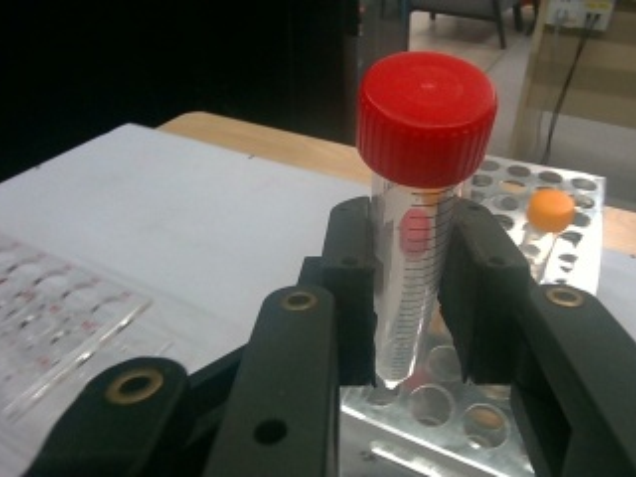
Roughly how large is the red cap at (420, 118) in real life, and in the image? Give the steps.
True size ≈ 1.8 cm
Edge pixels: (358, 103), (488, 135)
Size in pixels = sqrt((488 - 358)^2 + (135 - 103)^2) = 134 px
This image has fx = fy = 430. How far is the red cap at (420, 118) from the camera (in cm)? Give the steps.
Depth = focal length * true size / size in pixels = 430 * 1.8 / 134 = 5.8 cm
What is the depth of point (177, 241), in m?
0.38
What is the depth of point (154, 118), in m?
1.12
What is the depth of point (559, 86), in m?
1.35
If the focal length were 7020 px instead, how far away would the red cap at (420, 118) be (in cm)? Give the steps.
Depth = focal length * true size / size in pixels = 7020 * 1.8 / 134 = 94.3 cm
